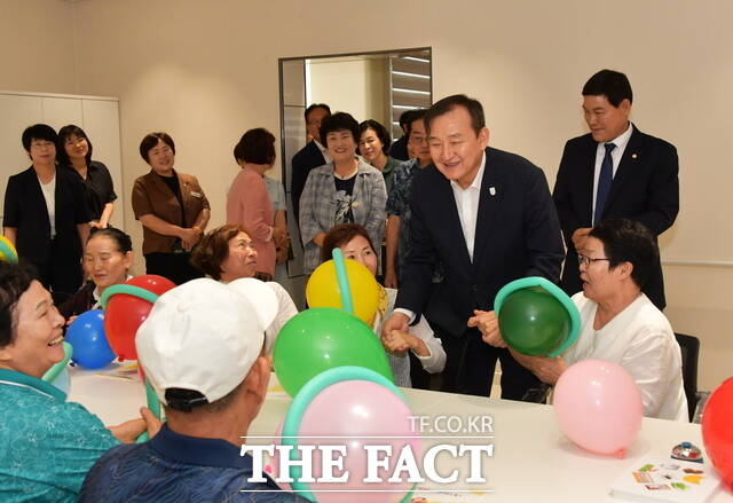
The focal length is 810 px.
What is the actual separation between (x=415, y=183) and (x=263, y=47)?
336 centimetres

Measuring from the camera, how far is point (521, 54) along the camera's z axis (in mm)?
5051

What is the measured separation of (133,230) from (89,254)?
3752mm

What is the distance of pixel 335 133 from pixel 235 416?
357 cm

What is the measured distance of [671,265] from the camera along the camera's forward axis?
4.73 meters

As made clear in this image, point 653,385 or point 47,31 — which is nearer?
point 653,385

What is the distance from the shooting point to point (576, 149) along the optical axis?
400cm

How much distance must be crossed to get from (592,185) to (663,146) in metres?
0.37

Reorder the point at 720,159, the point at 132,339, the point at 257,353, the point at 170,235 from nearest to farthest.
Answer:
1. the point at 257,353
2. the point at 132,339
3. the point at 720,159
4. the point at 170,235

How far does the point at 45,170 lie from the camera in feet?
17.0

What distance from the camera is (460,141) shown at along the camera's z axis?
282cm

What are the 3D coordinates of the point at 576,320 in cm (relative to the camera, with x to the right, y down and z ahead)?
(58, 19, 221)

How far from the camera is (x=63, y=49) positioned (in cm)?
706

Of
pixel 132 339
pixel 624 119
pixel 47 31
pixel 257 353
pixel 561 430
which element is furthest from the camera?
pixel 47 31

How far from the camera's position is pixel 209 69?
6.43m

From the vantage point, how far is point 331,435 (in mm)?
1313

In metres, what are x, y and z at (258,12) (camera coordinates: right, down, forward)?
(-0.82, -1.81, 6.08)

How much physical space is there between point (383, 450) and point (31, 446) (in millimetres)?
681

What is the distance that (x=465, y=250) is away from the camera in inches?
118

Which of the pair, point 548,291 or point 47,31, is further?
point 47,31

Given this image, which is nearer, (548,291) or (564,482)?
(564,482)

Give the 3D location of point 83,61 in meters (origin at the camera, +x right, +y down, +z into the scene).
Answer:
(-2.52, -1.69, 7.15)

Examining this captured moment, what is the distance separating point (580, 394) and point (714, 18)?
333 cm
